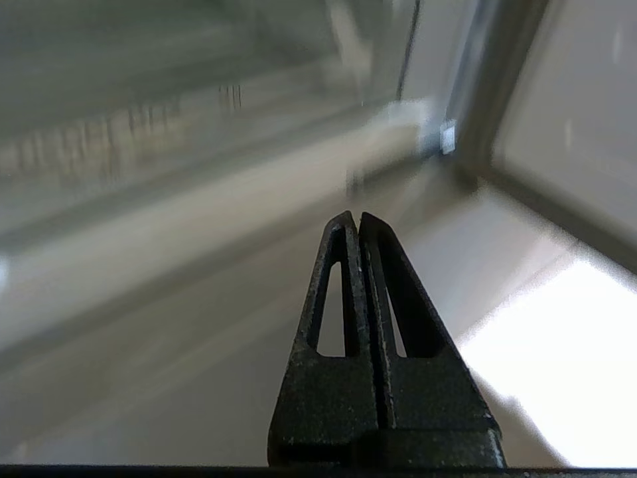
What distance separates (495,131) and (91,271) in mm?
261

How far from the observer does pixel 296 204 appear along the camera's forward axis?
32.2cm

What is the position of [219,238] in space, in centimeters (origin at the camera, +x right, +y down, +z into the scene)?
(-6.7, -0.1, 29.2)

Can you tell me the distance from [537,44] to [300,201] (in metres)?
0.179

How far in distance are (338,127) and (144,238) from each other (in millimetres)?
154

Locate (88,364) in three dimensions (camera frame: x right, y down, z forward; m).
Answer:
(-0.126, 0.068, 0.232)

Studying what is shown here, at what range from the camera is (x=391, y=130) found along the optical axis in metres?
0.342

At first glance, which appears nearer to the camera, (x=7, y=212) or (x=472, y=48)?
(x=7, y=212)

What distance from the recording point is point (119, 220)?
246 mm

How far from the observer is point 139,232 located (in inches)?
10.02

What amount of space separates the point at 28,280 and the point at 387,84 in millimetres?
265

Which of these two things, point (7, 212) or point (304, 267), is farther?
point (304, 267)

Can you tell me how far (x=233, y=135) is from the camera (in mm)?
270

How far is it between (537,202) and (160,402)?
257mm

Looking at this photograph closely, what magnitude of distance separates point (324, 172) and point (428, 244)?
102 millimetres

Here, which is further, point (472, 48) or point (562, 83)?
point (472, 48)

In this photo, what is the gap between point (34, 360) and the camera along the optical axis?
230 mm

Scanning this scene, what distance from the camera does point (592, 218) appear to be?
9.72 inches

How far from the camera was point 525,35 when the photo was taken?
0.230 meters

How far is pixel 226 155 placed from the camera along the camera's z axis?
27.1cm

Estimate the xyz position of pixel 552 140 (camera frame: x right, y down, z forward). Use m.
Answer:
(0.135, -0.057, 0.246)
